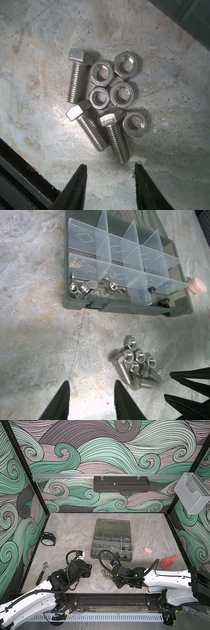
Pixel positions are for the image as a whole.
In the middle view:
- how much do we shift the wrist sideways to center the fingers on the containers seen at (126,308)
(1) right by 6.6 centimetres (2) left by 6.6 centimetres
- 1
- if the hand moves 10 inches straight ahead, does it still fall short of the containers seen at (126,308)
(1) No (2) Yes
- 1
